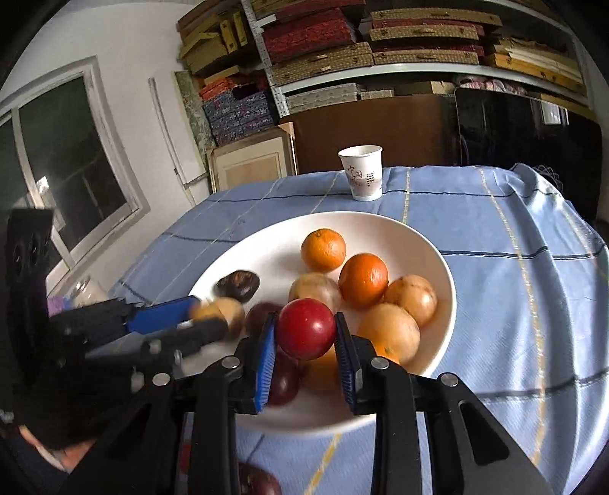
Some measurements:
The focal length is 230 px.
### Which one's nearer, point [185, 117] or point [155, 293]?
point [155, 293]

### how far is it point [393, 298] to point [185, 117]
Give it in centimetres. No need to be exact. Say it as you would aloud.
one hundred seventy centimetres

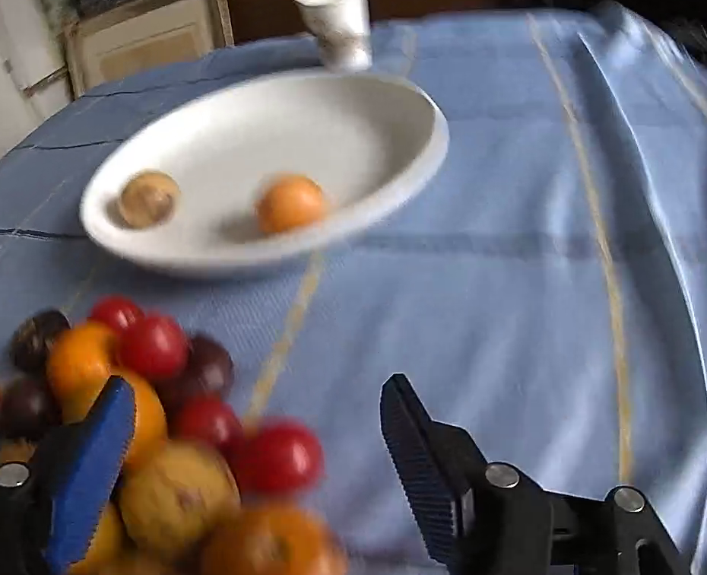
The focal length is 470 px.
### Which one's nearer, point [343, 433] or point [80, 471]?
point [80, 471]

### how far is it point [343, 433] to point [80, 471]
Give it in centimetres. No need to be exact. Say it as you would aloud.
twelve centimetres

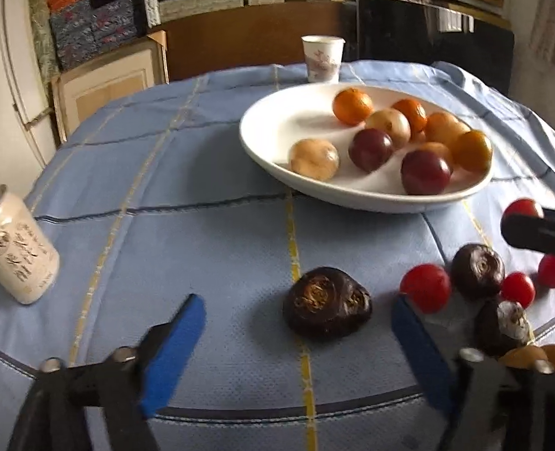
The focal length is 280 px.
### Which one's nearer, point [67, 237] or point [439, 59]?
point [67, 237]

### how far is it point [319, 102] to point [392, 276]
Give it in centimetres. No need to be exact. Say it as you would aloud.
twenty-five centimetres

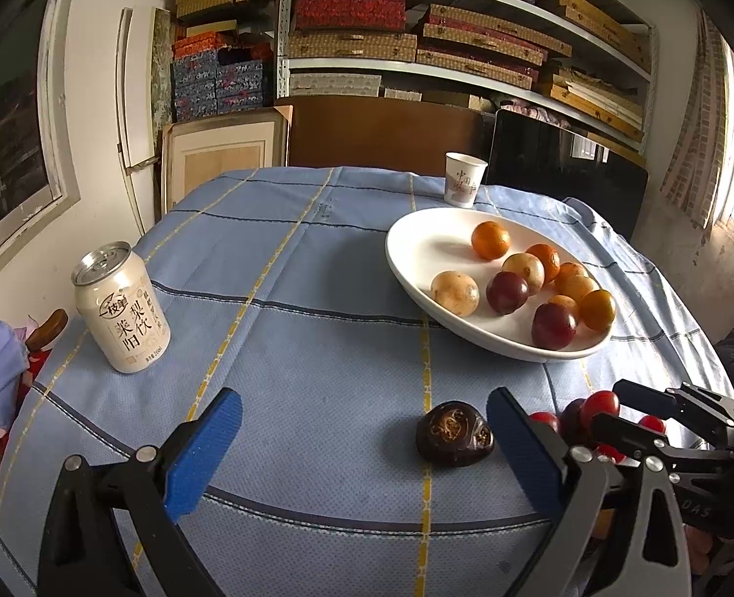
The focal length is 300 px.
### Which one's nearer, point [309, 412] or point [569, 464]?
point [569, 464]

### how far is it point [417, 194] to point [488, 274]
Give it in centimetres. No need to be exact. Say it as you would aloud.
twenty-six centimetres

